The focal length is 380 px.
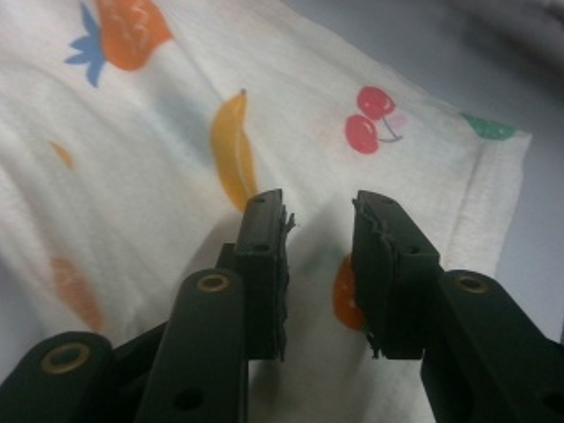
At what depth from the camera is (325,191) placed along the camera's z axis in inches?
5.14

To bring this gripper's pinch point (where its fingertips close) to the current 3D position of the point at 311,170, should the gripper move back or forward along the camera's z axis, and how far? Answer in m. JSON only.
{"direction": "forward", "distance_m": 0.020}

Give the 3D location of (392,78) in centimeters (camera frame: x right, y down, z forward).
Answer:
(4.7, -5.7, 16.2)

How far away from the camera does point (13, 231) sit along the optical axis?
10.0 centimetres

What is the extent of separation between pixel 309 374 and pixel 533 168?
0.421ft

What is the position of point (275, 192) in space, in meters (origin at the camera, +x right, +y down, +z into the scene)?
(-0.002, -0.005, 0.100)

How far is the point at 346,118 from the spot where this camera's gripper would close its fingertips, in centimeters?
5.6

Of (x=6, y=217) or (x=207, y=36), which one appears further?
(x=207, y=36)

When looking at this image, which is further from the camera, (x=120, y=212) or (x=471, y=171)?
(x=471, y=171)

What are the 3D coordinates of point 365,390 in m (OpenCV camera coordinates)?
(0.024, 0.052, 0.110)

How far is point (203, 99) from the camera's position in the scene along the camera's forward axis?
0.434 ft

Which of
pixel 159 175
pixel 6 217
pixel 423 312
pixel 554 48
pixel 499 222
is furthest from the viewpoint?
pixel 554 48

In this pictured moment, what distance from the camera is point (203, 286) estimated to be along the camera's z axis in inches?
2.80

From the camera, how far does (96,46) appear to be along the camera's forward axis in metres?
0.13

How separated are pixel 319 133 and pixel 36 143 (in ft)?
0.29

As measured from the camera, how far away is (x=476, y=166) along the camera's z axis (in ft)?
0.50

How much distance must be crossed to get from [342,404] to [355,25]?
0.500 feet

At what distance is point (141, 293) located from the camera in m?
0.10

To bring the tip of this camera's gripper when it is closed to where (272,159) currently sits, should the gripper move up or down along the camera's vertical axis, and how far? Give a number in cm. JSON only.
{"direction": "up", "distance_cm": 2.6}

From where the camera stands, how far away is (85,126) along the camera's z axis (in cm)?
10.4

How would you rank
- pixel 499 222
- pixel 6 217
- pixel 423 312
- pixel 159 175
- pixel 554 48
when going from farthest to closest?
pixel 554 48 → pixel 499 222 → pixel 159 175 → pixel 6 217 → pixel 423 312

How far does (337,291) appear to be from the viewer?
0.10 metres

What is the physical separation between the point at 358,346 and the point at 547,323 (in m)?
0.07

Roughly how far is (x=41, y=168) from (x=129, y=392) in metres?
0.07

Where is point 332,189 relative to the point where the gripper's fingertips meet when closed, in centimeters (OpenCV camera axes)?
(0.7, -1.5, 1.9)

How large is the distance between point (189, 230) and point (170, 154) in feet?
0.10

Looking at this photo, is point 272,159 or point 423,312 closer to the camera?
point 423,312
